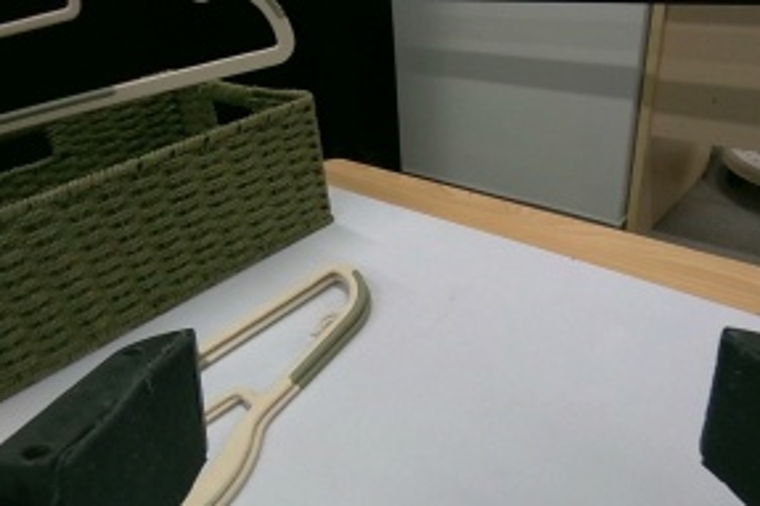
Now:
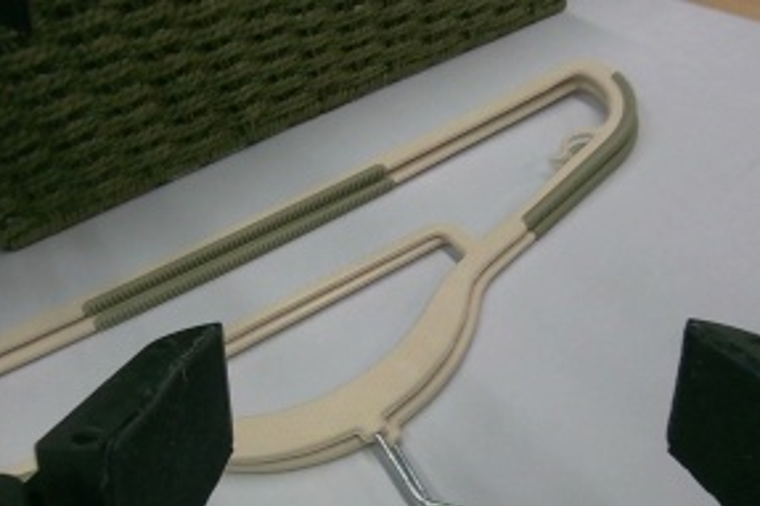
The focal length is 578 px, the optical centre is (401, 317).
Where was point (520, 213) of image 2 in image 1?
[288, 372]
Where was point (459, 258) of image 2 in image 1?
[249, 408]
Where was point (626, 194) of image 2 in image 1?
[360, 351]
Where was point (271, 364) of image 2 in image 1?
hidden
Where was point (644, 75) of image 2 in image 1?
[380, 266]
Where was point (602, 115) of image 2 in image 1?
[347, 298]
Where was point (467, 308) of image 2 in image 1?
[252, 441]
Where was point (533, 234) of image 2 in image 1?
[298, 386]
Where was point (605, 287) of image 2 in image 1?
[341, 414]
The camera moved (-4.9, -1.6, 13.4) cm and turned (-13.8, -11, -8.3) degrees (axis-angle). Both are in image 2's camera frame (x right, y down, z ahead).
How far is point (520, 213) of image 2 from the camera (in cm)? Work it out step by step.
Same point in image 1: (288, 372)
Lens distortion: small
With the camera's turn undone = (288, 372) rotated by (13.8, 11, 8.3) degrees = (403, 224)
Shift in x = 403 − 520 = -117 px
Pixels from centre = 403 − 401 = 2 px
Depth = (focal length × move right − pixels from centre × move ahead) ÷ shift = (578 × (-4.9) − 2 × 13.4) ÷ (-117) = (-2832.2 − 26.8) ÷ (-117) = -2859 ÷ (-117) = 24.4 cm
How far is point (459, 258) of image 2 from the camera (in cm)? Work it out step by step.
Same point in image 1: (249, 408)
Lens distortion: small
With the camera's turn undone = (249, 408) rotated by (13.8, 11, 8.3) degrees = (363, 253)
Shift in x = 363 − 459 = -96 px
Pixels from centre = 363 − 401 = -38 px
Depth = (focal length × move right − pixels from centre × move ahead) ÷ shift = (578 × (-4.9) − (-38) × 13.4) ÷ (-96) = (-2832.2 − (-509.2)) ÷ (-96) = -2323 ÷ (-96) = 24.2 cm
